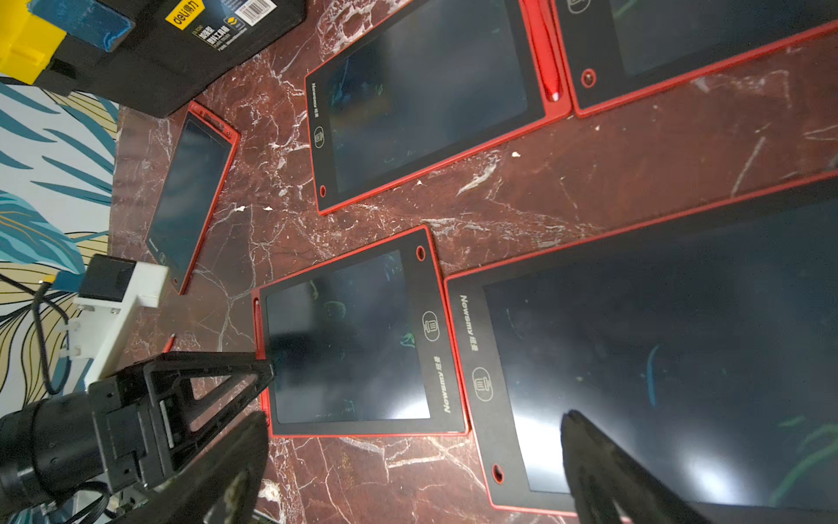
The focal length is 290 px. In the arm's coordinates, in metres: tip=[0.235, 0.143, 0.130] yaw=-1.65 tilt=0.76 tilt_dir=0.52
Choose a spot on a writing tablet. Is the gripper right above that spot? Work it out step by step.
Writing tablet: at (353, 337)
Spot straight below the gripper: (496, 363)
Gap right in the picture ≈ -0.122 m
Gap up in the picture ≈ 0.009 m
Picture right, in the arm's axes = (cos(yaw), sin(yaw)) = (cos(-1.65), sin(-1.65)) = (-0.079, -0.997)
Picture up, in the arm's axes = (-sin(yaw), cos(yaw)) = (0.997, -0.079)
Move = gap right × picture right + gap up × picture up = -0.122 × (-0.079, -0.997) + 0.009 × (0.997, -0.079) = (0.019, 0.121) m
Target = tip + move = (0.235, 0.143) + (0.019, 0.121) = (0.254, 0.264) m
Distance to move = √(0.019² + 0.121²) = 0.122 m
Lined up (within 0.02 m)? 0.122 ≥ 0.02, so no
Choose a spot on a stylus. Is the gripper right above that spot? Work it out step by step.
Stylus: at (548, 68)
Spot straight below the gripper: (496, 363)
Gap right in the picture ≈ 0.042 m
Gap up in the picture ≈ 0.181 m
Picture right, in the arm's axes = (cos(yaw), sin(yaw)) = (cos(-1.65), sin(-1.65)) = (-0.079, -0.997)
Picture up, in the arm's axes = (-sin(yaw), cos(yaw)) = (0.997, -0.079)
Move = gap right × picture right + gap up × picture up = 0.042 × (-0.079, -0.997) + 0.181 × (0.997, -0.079) = (0.177, -0.056) m
Target = tip + move = (0.235, 0.143) + (0.177, -0.056) = (0.412, 0.087) m
Distance to move = √(0.177² + (-0.056)²) = 0.186 m
Lined up (within 0.02 m)? 0.186 ≥ 0.02, so no
